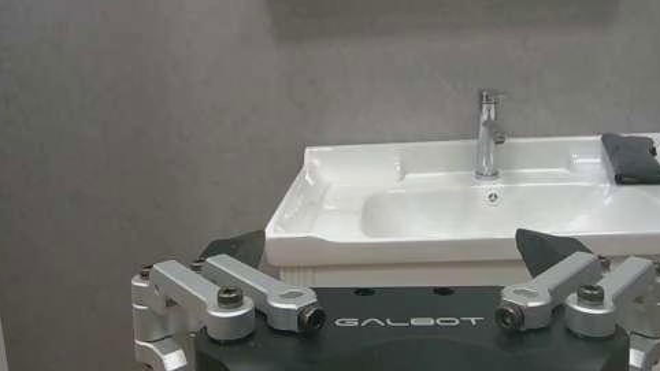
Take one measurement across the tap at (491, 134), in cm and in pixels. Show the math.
Real size ≈ 19.3 cm
Edge pixels: (488, 180), (494, 90)
Size in the image = sqrt((494 - 488)^2 + (180 - 90)^2) = 90 px
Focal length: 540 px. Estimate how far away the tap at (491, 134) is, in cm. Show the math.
Distance = focal length * real size / size in the image = 540 * 19.3 / 90 = 115.8 cm
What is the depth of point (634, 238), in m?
0.72
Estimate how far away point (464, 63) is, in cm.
117.5
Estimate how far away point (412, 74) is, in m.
1.18
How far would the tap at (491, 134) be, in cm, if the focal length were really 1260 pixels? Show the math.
Distance = focal length * real size / size in the image = 1260 * 19.3 / 90 = 270.2 cm
